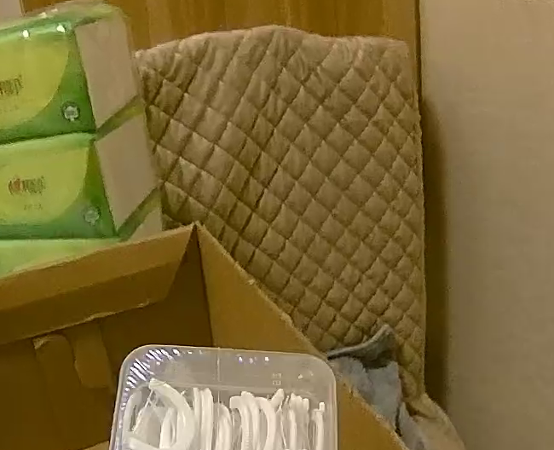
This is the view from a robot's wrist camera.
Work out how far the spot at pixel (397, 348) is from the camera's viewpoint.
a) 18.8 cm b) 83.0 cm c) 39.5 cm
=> b)
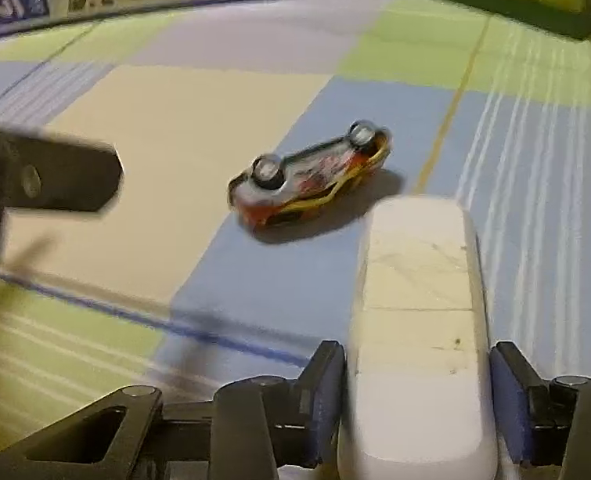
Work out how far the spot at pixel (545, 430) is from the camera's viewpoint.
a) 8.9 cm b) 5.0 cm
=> a)
